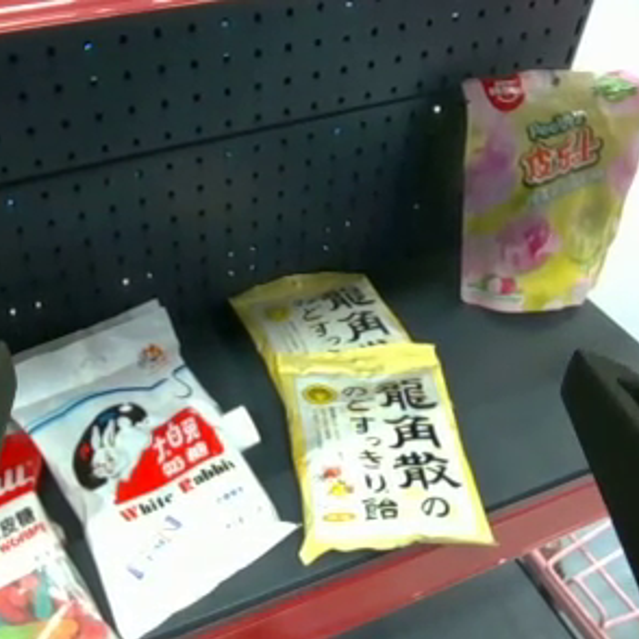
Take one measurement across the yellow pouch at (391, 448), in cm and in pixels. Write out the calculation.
Real size ≈ 12.1 cm
Endpoints: (297, 461), (459, 440)
Apparent size = √((459 - 297)² + (461 - 440)²) = 163 px
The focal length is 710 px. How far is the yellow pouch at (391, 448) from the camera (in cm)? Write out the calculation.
Depth = focal length · real size / apparent size = 710 · 12.1 / 163 = 52.7 cm
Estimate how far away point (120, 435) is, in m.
0.498
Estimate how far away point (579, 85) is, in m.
0.587
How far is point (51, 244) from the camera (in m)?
0.555
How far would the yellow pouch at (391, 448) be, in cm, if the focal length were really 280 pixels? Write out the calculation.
Depth = focal length · real size / apparent size = 280 · 12.1 / 163 = 20.8 cm
